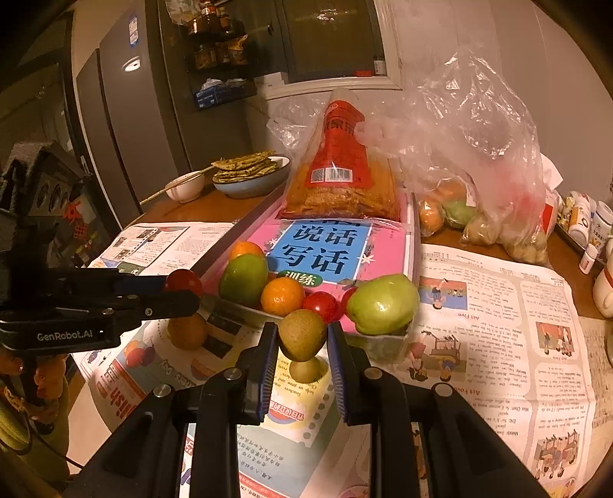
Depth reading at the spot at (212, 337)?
8.5 inches
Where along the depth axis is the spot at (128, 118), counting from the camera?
27.4 inches
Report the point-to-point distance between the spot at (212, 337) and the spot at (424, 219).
11.5 inches
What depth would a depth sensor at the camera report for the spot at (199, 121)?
34.3 inches
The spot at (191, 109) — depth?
31.4 inches
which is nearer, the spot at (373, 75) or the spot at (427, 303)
The spot at (427, 303)
